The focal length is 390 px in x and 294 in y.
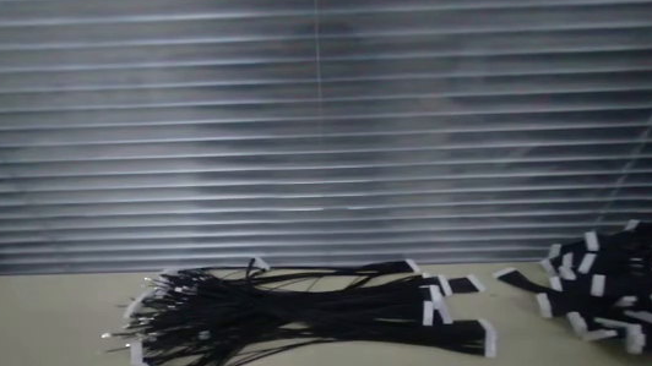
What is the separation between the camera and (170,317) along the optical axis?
352mm

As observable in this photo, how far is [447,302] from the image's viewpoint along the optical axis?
1.276 ft

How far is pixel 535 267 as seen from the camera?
0.469 metres

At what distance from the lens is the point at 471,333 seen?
0.324 meters

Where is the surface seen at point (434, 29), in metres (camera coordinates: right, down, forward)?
(0.151, -0.266, 0.675)

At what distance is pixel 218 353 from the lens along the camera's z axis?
297 mm

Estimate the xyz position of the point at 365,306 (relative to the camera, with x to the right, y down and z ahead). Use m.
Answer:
(0.040, 0.160, 0.360)

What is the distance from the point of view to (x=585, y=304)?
35.5 centimetres

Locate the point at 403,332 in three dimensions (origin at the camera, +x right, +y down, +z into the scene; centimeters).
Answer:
(7.3, 17.9, 32.7)

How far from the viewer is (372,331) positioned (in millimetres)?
328

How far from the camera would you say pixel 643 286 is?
35.6cm

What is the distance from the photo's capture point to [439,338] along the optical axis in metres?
0.318
